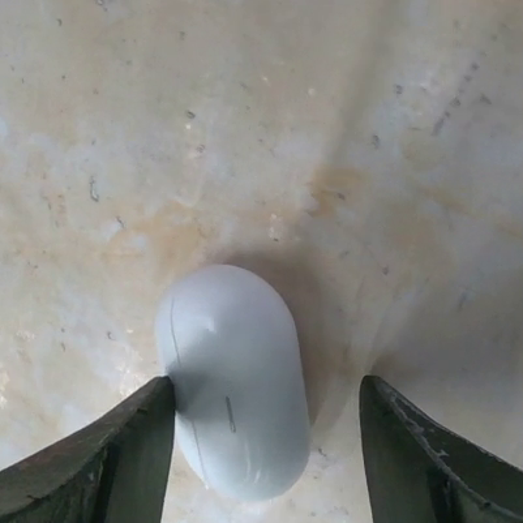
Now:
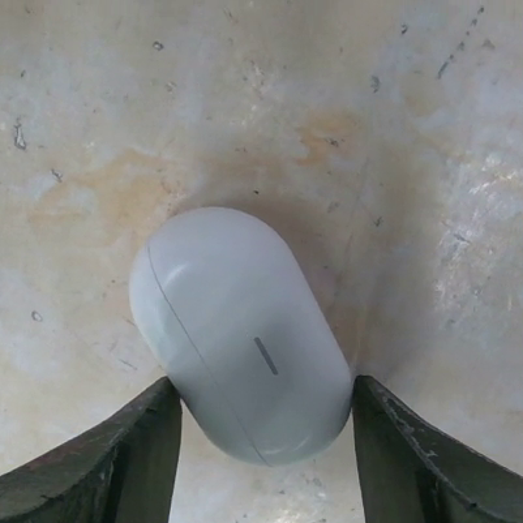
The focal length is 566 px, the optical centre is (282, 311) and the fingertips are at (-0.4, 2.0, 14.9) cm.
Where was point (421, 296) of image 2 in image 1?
[432, 342]
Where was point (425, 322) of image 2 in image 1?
[437, 368]
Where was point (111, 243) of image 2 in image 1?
[162, 278]
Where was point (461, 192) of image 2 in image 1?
[466, 243]
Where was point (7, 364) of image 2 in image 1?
[91, 372]
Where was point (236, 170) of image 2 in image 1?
[258, 219]
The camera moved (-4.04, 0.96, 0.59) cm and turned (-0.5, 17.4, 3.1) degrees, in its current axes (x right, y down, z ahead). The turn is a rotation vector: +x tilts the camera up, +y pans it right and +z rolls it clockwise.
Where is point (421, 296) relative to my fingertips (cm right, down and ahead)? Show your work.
In image 1: (432, 342)
Lens distortion: small
Corrected for the turn = (432, 342) rotated by (0.5, -17.4, -3.1) degrees = (258, 333)
Disparity in x = 258 - 421 = -163 px
Pixels from centre = 258 - 282 = -24 px
Depth = (focal length × move right - pixels from centre × move ahead) / disparity = (566 × (-4.04) - (-24) × 0.59) / (-163) = (-2286.64 - (-14.16)) / (-163) = -2272.48 / (-163) = 13.9 cm
Right of the camera = (x - centre x) × depth / focal length = (421 - 282) × 13.9 / 566 = 3.4 cm
Down from the camera = (y - centre y) × depth / focal length = (296 - 311) × 13.9 / 566 = -0.4 cm
Offset = (right, down, depth) - fingertips = (3.4, -0.4, 13.9) - (-0.4, 2.0, 14.9) = (3.8, -2.4, -1.0) cm
If I closed now, would that point be between the fingertips? no
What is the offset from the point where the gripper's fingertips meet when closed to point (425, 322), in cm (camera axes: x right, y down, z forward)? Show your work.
In image 1: (437, 368)
Lens distortion: small
Corrected for the turn = (437, 368) rotated by (0.5, -17.4, -3.1) degrees = (264, 357)
Disparity in x = 264 - 425 = -161 px
Pixels from centre = 264 - 282 = -18 px
Depth = (focal length × move right - pixels from centre × move ahead) / disparity = (566 × (-4.04) - (-18) × 0.59) / (-161) = (-2286.64 - (-10.62)) / (-161) = -2276.02 / (-161) = 14.1 cm
Right of the camera = (x - centre x) × depth / focal length = (425 - 282) × 14.1 / 566 = 3.6 cm
Down from the camera = (y - centre y) × depth / focal length = (322 - 311) × 14.1 / 566 = 0.3 cm
Offset = (right, down, depth) - fingertips = (3.6, 0.3, 14.1) - (-0.4, 2.0, 14.9) = (4.0, -1.7, -0.8) cm
If I closed now, would that point be between the fingertips? maybe
